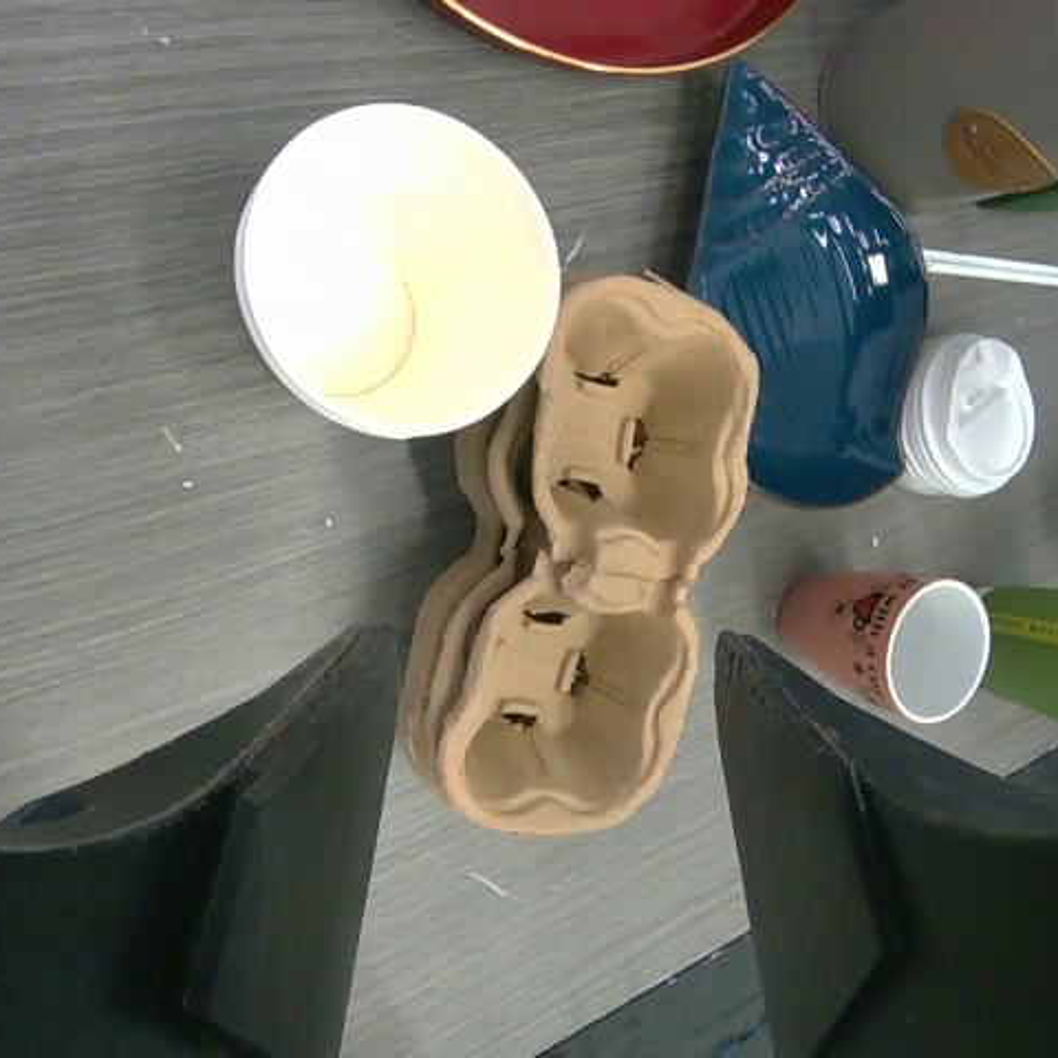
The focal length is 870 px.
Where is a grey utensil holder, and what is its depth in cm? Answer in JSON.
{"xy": [959, 100], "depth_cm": 37.7}
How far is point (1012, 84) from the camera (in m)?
0.355
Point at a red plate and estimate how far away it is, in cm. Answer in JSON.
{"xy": [671, 42], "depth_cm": 39.6}
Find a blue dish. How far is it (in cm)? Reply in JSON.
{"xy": [807, 258], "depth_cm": 42.5}
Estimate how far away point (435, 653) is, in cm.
32.0
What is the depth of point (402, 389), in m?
0.316
